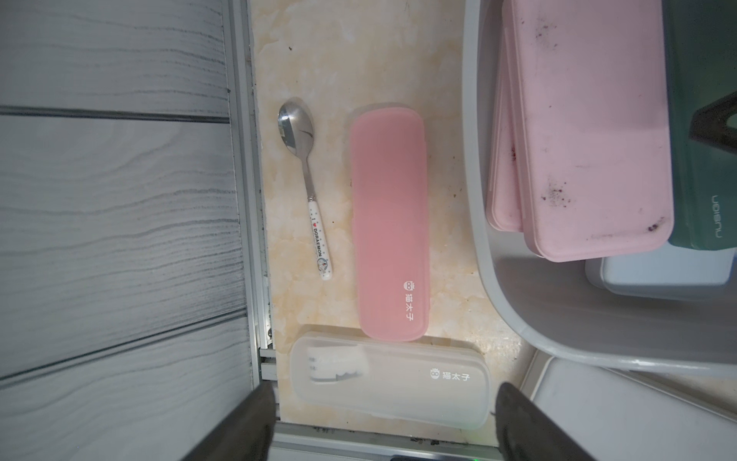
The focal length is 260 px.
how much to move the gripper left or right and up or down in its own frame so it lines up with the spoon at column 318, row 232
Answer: Shift 2.4 inches left and 1.2 inches down.
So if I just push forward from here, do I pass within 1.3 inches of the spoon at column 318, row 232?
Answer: Nope
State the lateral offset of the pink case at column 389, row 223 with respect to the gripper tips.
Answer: Something like 0.5 inches right.
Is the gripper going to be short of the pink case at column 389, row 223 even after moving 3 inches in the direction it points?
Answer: Yep
